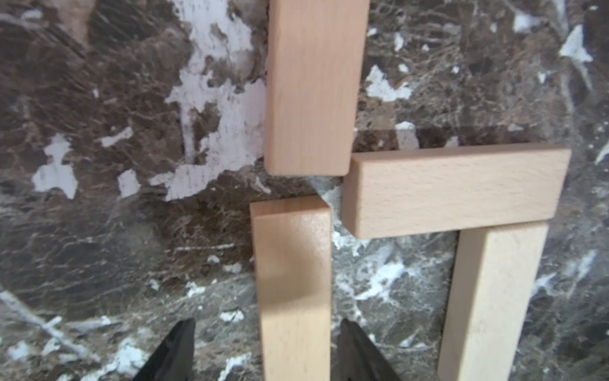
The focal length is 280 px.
Question: Where along the depth axis is the spot at pixel (118, 154), counting from the camera, in cm?
Answer: 9.0 cm

Question: Where along the depth axis is the spot at pixel (271, 55), counting from the camera, in cm?
Answer: 8.5 cm

Question: Where along the depth axis is the spot at pixel (72, 332), counting from the camera, in cm?
Answer: 10.5 cm

Question: Where along the depth axis is the spot at pixel (107, 212), counting from the camera, in cm?
Answer: 9.5 cm

Question: Where along the depth axis is the spot at pixel (285, 109), counting from the camera, in cm?
Answer: 8.8 cm

